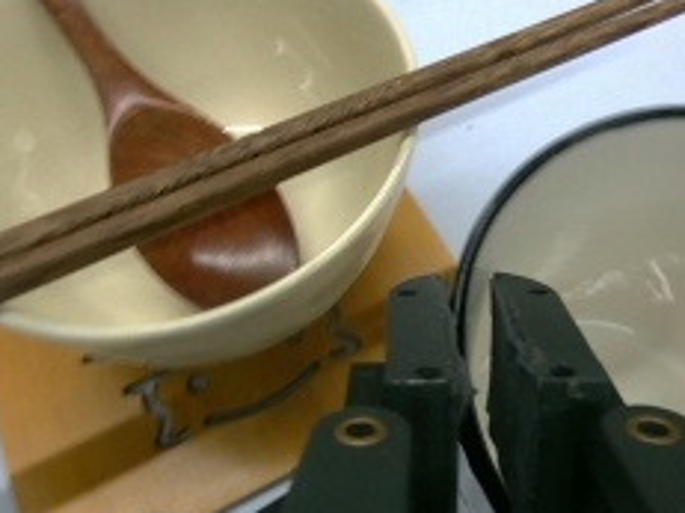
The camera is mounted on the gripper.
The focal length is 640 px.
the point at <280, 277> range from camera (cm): 17.7
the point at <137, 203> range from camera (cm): 13.2
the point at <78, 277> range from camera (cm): 18.7
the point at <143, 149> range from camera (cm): 18.0
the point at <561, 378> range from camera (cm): 7.2
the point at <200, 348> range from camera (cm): 13.8
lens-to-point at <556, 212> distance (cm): 15.6
